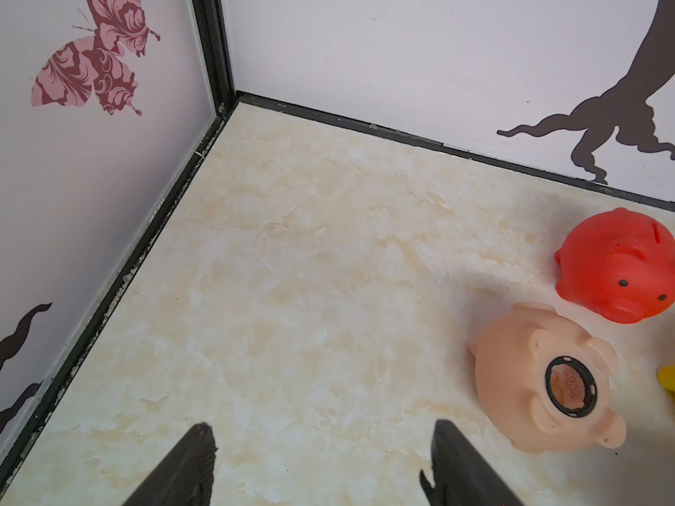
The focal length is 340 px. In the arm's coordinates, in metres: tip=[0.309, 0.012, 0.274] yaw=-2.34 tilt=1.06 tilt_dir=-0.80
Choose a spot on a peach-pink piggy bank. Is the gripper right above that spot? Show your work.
Peach-pink piggy bank: at (543, 365)
Going straight down, the gripper lands at: (302, 478)
Gap right in the image ≈ 0.196 m
Gap up in the image ≈ 0.071 m
Image right, in the arm's axes = (cos(yaw), sin(yaw)) = (cos(-2.34), sin(-2.34)) = (-0.696, -0.718)
Image up, in the arm's axes = (-sin(yaw), cos(yaw)) = (0.718, -0.696)
Move = gap right × image right + gap up × image up = 0.196 × (-0.696, -0.718) + 0.071 × (0.718, -0.696) = (-0.085, -0.190) m
Goal = tip + move = (0.309, 0.012) + (-0.085, -0.190) = (0.224, -0.178) m
Length of the move = √((-0.085)² + (-0.190)²) = 0.208 m
Lined up (within 0.02 m)? 0.208 ≥ 0.02, so no
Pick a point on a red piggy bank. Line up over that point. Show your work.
Red piggy bank: at (627, 273)
Going straight down, the gripper lands at: (302, 478)
Gap right in the image ≈ 0.325 m
Gap up in the image ≈ 0.162 m
Image right, in the arm's axes = (cos(yaw), sin(yaw)) = (cos(-2.34), sin(-2.34)) = (-0.696, -0.718)
Image up, in the arm's axes = (-sin(yaw), cos(yaw)) = (0.718, -0.696)
Move = gap right × image right + gap up × image up = 0.325 × (-0.696, -0.718) + 0.162 × (0.718, -0.696) = (-0.110, -0.346) m
Goal = tip + move = (0.309, 0.012) + (-0.110, -0.346) = (0.199, -0.334) m
Length of the move = √((-0.110)² + (-0.346)²) = 0.363 m
Lined up before moving (within 0.02 m)? 0.363 ≥ 0.02, so no
